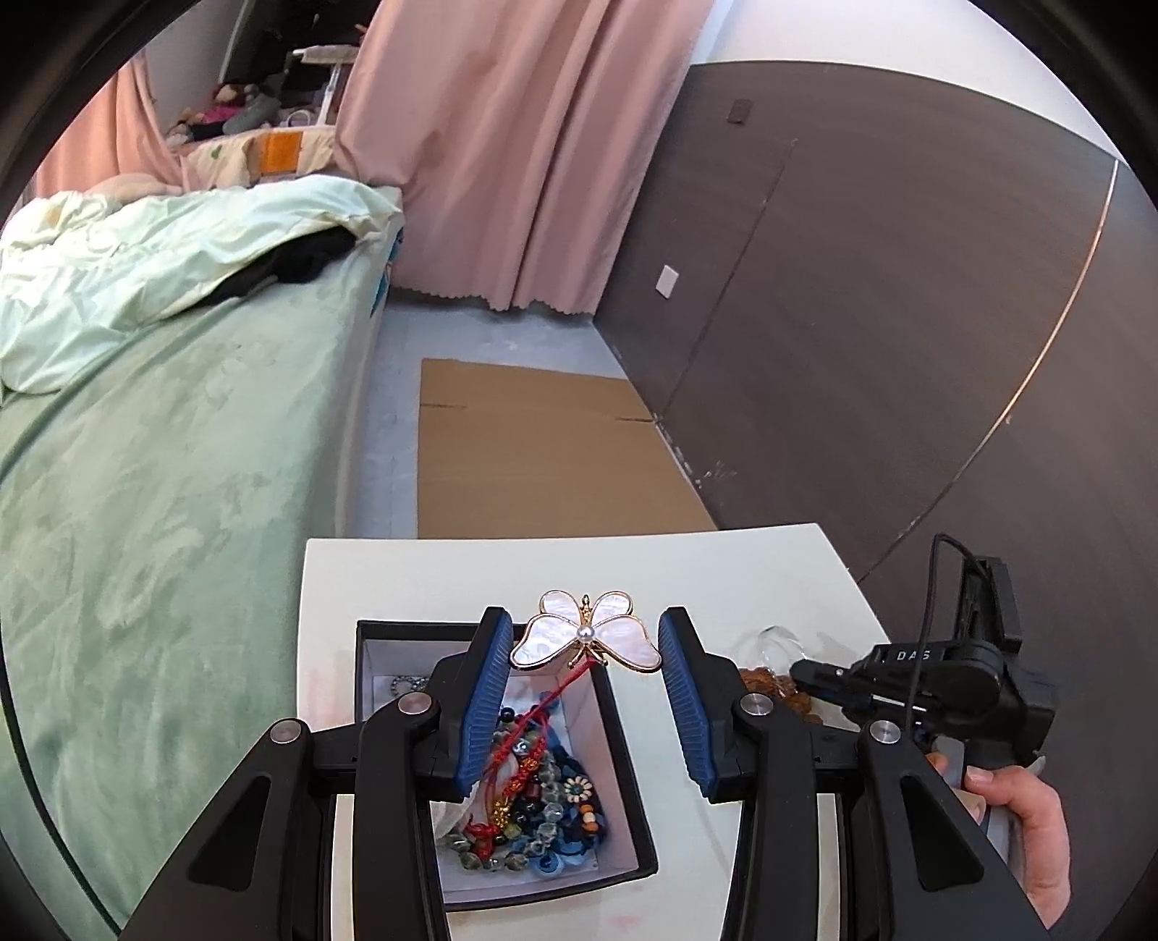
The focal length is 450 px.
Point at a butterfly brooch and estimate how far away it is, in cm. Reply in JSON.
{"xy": [605, 628], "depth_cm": 11.8}
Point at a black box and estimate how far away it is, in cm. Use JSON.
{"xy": [391, 648], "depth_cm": 16.8}
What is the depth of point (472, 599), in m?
0.243
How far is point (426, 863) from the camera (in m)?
0.044
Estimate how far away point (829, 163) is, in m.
0.624
